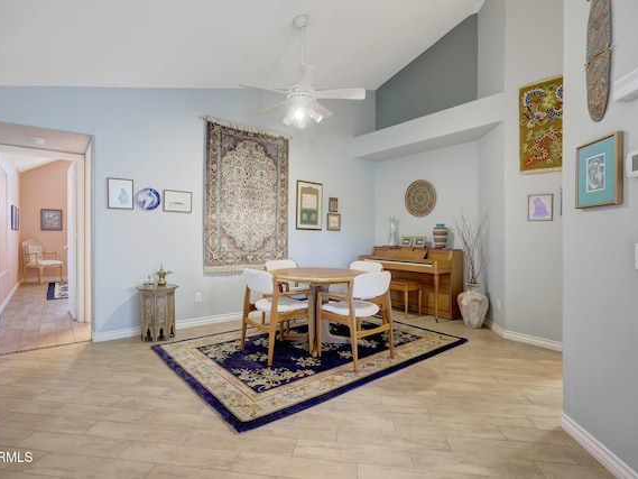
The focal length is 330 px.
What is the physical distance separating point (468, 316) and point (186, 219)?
3579mm

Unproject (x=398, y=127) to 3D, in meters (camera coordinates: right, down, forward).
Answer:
(1.16, -1.65, 4.93)

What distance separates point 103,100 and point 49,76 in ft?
1.61

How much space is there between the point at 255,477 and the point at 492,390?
5.93 feet

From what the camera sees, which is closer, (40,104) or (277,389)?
(277,389)

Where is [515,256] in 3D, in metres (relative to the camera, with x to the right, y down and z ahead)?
(2.13, 0.18, 3.68)

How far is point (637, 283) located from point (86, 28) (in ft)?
12.2

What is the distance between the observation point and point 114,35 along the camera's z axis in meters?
2.62

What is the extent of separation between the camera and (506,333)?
3716mm

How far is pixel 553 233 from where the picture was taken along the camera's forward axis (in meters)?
3.41

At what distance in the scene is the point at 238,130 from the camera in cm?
428

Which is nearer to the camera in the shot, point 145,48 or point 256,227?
point 145,48

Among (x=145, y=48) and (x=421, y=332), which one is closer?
(x=145, y=48)

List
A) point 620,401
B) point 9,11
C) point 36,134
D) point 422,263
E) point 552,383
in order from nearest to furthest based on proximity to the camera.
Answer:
point 620,401, point 9,11, point 552,383, point 36,134, point 422,263

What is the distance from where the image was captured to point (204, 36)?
303 cm

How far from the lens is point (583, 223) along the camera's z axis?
1.83 metres

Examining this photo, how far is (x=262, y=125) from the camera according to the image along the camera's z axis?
4501mm

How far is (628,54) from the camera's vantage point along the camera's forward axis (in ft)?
5.00

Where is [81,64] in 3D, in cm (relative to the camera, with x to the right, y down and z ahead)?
(-207, -152, 285)

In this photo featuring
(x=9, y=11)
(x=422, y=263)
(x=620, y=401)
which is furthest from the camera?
(x=422, y=263)

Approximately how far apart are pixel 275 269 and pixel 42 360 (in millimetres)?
2240

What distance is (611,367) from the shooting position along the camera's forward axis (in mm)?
1619

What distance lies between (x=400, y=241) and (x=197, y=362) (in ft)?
11.9
